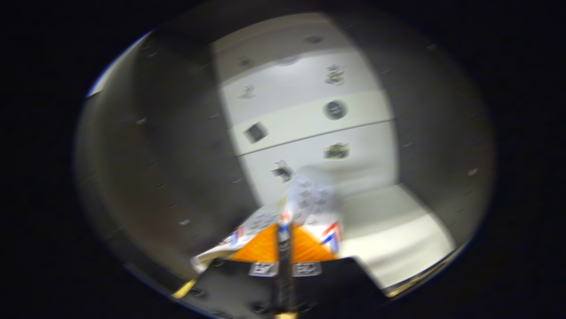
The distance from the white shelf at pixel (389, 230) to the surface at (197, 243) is 0.263m.
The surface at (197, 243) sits 0.134m from the camera.
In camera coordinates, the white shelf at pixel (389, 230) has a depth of 0.149m.
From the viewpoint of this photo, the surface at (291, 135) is 0.271m away.
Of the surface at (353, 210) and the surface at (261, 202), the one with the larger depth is the surface at (261, 202).
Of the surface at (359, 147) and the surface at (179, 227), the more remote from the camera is the surface at (359, 147).
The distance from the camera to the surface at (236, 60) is 0.244m.
